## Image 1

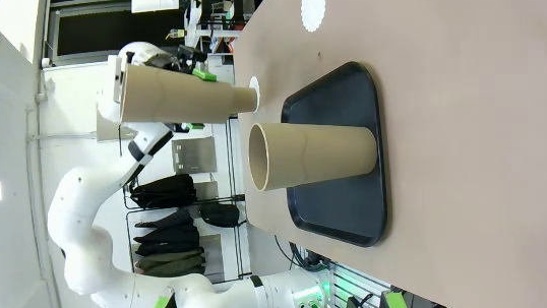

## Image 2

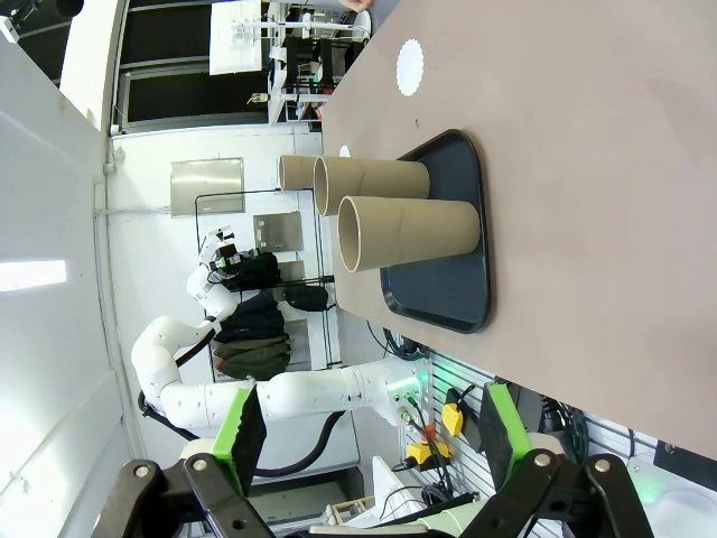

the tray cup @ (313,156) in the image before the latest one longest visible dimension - 0.173 m
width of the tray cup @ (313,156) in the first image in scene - 0.074 m
